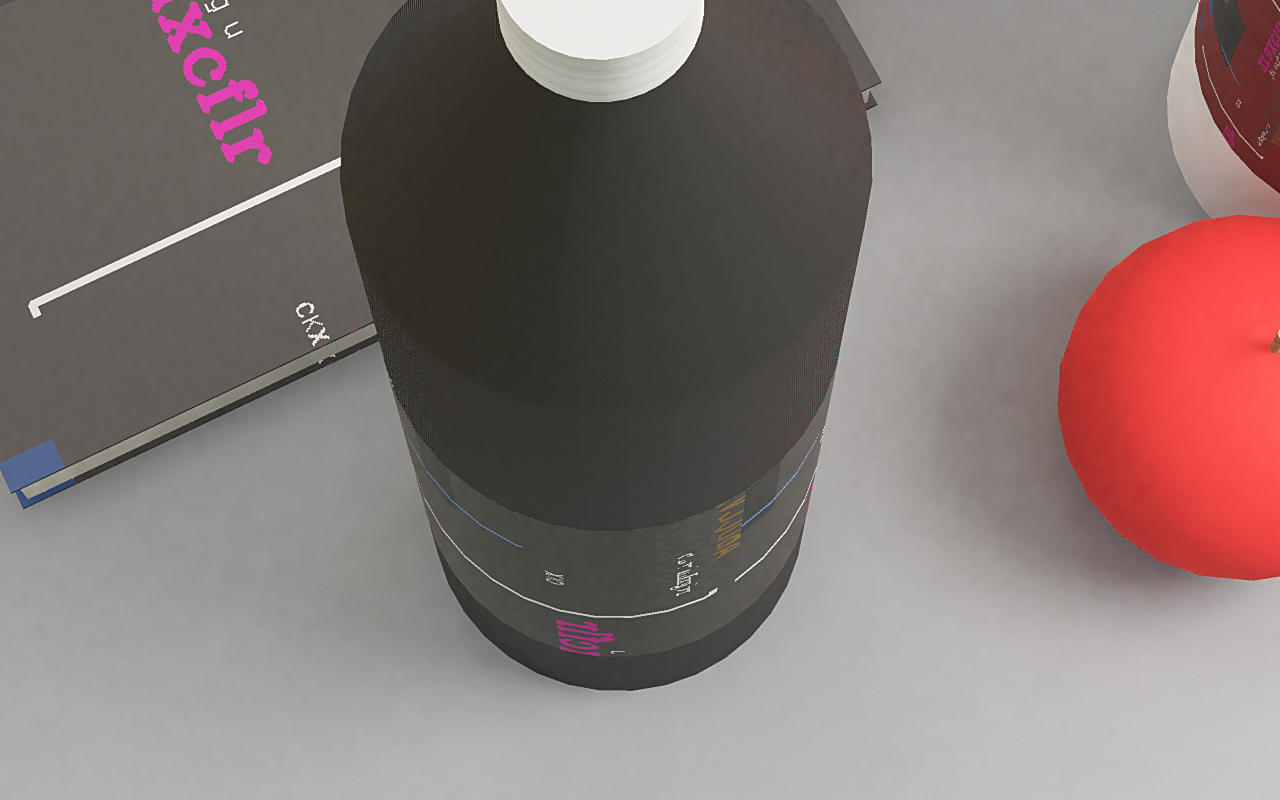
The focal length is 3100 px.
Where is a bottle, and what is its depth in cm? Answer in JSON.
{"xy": [610, 307], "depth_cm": 48.2}
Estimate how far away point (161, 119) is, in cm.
74.6
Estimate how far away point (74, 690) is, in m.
0.72
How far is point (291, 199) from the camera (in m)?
0.74
